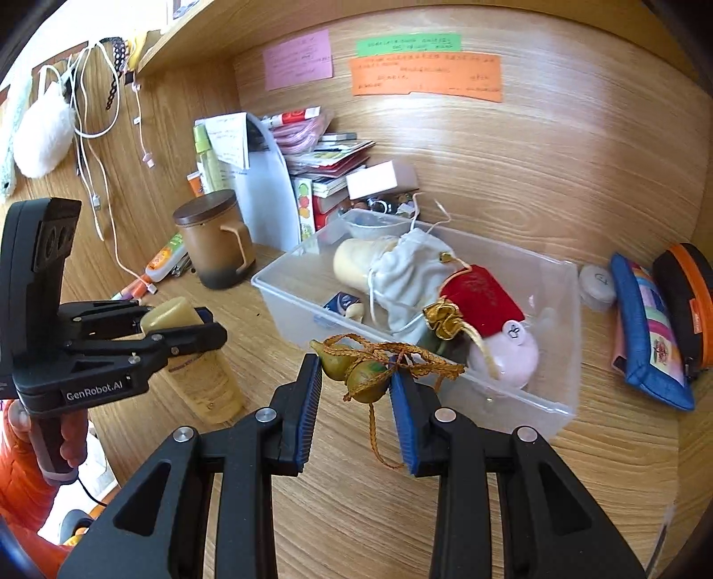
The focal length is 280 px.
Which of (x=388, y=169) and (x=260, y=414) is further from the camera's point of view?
(x=388, y=169)

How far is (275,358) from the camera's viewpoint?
253 mm

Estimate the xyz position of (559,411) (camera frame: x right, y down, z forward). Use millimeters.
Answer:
(110, 62, 106)

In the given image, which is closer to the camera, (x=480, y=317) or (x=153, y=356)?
(x=153, y=356)

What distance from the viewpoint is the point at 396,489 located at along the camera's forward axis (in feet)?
0.499

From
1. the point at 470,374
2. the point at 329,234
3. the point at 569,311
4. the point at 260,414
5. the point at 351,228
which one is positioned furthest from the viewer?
the point at 351,228

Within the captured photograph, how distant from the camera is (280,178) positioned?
32.6 cm

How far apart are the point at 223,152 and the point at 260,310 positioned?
8.97 inches

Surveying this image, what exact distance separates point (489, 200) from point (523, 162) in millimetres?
74

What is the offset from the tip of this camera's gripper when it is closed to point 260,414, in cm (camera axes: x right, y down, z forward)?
(-2.9, -0.1, -5.5)

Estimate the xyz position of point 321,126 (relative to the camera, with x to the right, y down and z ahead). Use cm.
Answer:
(-4.2, -22.9, 31.9)

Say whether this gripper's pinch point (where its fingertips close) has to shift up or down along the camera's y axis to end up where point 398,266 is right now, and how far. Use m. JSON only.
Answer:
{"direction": "up", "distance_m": 0.061}

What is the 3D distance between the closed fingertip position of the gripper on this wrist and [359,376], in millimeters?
23

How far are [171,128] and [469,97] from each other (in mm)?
460

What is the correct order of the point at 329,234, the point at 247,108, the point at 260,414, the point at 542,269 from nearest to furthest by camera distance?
the point at 260,414 → the point at 542,269 → the point at 329,234 → the point at 247,108

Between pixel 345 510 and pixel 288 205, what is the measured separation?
1.143 feet

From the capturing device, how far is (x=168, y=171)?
0.358 m

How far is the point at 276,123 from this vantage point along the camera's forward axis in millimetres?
331

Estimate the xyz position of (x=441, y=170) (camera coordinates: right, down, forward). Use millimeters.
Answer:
(121, -171, 332)

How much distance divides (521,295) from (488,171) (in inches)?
6.60

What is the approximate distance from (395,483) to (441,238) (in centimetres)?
22.6

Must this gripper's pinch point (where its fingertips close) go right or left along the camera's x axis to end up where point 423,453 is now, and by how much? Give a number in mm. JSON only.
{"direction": "right", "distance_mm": 18}

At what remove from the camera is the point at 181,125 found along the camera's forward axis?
0.340 m

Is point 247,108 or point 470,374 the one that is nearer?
point 470,374

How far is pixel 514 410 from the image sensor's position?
129 mm

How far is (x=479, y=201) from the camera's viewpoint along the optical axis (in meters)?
0.328

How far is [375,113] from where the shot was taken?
328mm
